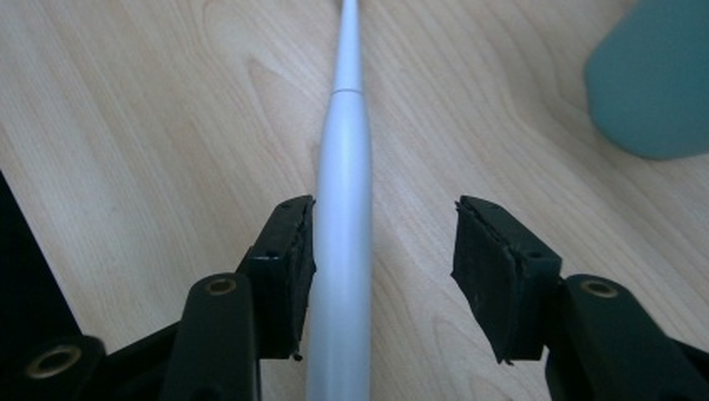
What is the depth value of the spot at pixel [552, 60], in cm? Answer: 18.7cm.
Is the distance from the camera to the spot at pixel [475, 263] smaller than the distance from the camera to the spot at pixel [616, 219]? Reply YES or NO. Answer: YES.
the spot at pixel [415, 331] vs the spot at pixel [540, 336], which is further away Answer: The spot at pixel [415, 331].
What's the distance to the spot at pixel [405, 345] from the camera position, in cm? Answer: 16.0cm.
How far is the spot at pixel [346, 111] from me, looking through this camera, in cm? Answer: 16.8cm.
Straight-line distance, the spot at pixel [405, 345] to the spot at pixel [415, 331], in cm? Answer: 0.7cm.
